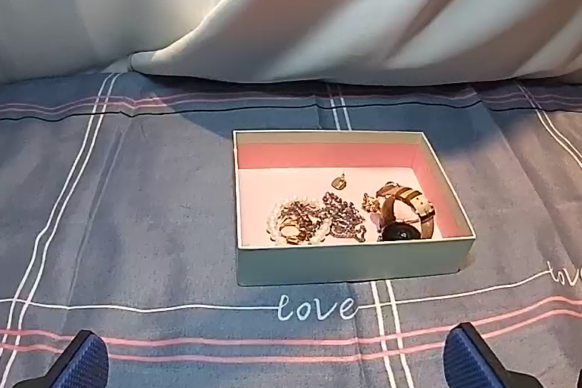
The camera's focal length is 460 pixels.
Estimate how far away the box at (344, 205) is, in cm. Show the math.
Physical size ≈ 21.1 cm
Edges: (236, 208), (460, 202)
Size in pixels = √((460 − 236)² + (208 − 202)²) = 224 px
Distance from the camera = focal length × physical size / size in pixels = 460 × 21.1 / 224 = 43.3 cm
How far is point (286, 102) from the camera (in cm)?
56.6
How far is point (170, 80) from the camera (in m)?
0.60
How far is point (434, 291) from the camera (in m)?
0.37
